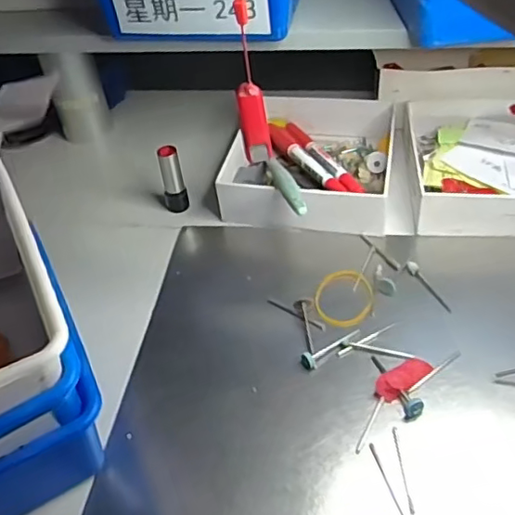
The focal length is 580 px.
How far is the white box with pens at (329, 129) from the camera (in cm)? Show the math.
Opposite edges: (214, 181), (392, 181)
Real size ≈ 15.0 cm
Size in the image = 392 - 214 = 178 px
Depth = focal length · real size / size in the image = 580 · 15.0 / 178 = 48.9 cm
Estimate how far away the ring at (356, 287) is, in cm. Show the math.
Opposite edges: (312, 299), (375, 299)
Real size ≈ 4.3 cm
Size in the image = 375 - 312 = 63 px
Depth = focal length · real size / size in the image = 580 · 4.3 / 63 = 39.6 cm
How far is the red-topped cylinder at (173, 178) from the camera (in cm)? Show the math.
Opposite edges: (163, 145), (179, 213)
Real size ≈ 5.6 cm
Size in the image = √((179 - 163)² + (213 - 145)²) = 70 px
Depth = focal length · real size / size in the image = 580 · 5.6 / 70 = 46.4 cm
